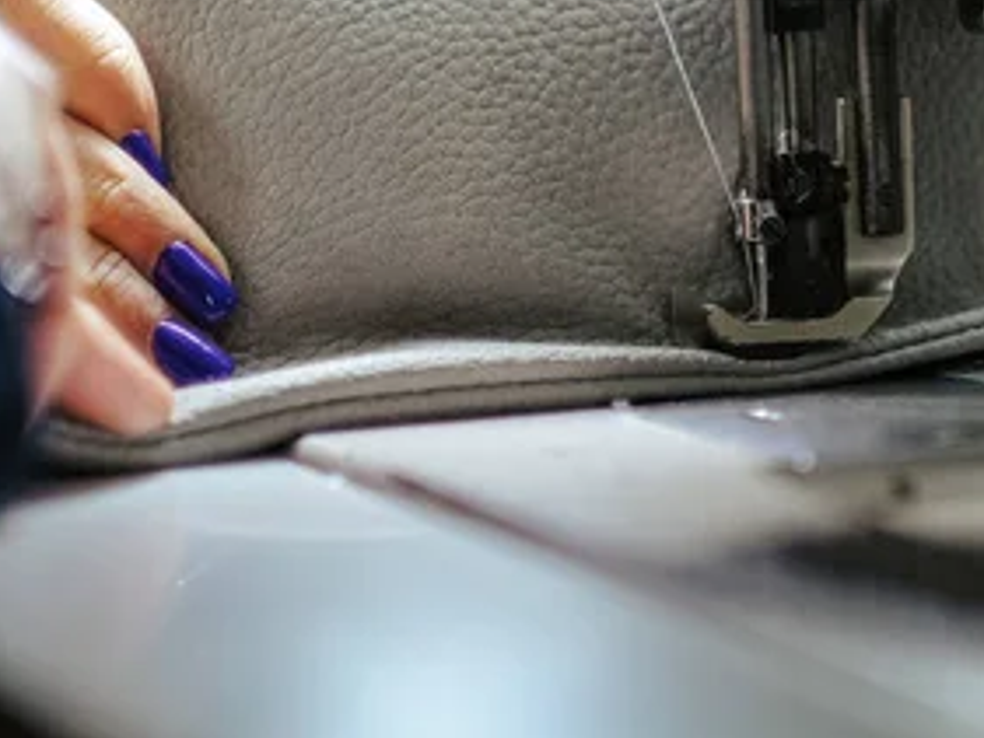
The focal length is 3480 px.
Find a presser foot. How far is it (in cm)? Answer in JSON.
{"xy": [859, 274], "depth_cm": 70.7}
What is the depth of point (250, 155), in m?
0.733
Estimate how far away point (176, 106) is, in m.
0.745
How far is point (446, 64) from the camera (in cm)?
72.2
